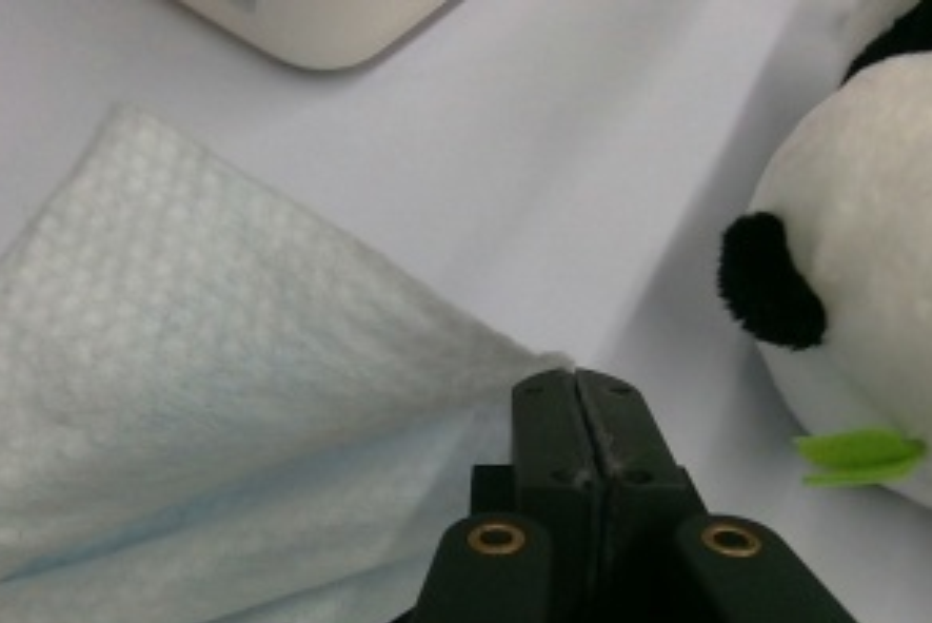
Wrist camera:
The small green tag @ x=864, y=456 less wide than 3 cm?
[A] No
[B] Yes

B

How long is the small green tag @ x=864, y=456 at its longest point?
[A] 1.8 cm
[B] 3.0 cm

B

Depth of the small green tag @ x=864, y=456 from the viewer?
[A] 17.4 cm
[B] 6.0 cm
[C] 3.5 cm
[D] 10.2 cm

A

